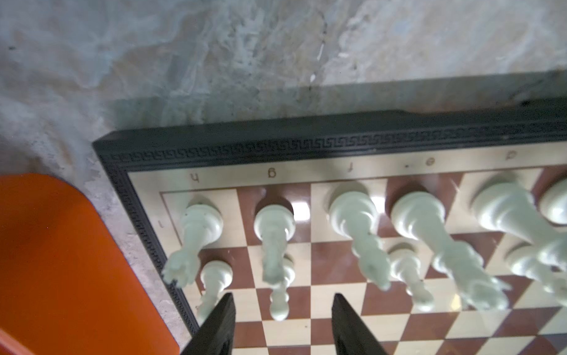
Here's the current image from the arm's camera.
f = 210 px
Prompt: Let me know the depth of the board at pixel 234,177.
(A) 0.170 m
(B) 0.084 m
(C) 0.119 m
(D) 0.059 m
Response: B

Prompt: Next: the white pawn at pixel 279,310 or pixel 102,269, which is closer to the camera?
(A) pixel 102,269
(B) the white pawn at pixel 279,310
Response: B

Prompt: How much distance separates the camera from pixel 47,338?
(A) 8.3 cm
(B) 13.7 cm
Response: A

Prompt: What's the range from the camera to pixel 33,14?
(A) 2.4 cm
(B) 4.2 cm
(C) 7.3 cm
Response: C

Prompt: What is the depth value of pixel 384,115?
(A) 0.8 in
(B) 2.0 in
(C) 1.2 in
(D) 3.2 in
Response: D

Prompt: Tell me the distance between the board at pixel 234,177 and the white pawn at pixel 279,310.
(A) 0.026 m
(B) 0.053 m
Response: B

